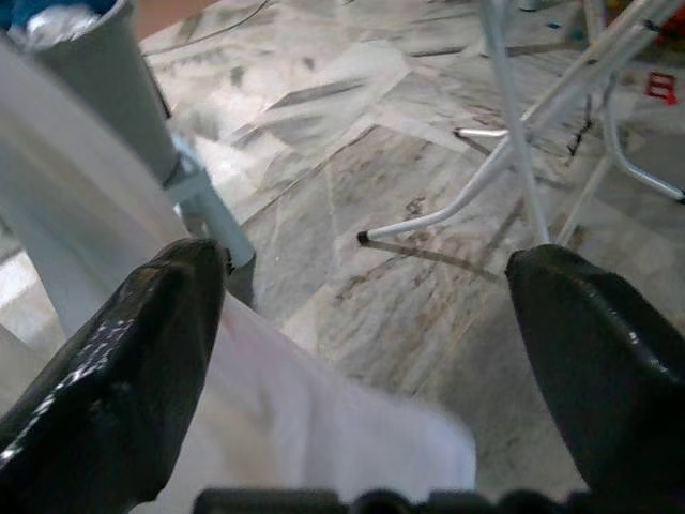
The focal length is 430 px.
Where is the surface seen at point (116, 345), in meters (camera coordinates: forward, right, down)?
(0.059, -0.031, 0.012)

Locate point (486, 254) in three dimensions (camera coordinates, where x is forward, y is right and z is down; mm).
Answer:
(977, 324, -2)

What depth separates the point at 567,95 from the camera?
0.609m

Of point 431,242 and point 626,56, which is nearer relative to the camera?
point 626,56

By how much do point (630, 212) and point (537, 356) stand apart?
1.117 metres

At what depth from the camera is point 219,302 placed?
91 mm

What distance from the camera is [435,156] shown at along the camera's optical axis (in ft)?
3.942

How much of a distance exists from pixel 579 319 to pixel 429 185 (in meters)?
1.093

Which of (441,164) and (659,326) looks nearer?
(659,326)

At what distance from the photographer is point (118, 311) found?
6.5 cm

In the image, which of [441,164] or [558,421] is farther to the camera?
[441,164]

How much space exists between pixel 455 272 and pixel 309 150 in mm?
582

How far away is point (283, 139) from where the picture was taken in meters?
1.321

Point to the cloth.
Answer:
(321,418)

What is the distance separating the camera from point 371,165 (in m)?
1.206

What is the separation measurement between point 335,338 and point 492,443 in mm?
344

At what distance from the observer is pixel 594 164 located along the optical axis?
43.66 inches

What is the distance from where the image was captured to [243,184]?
3.970 feet
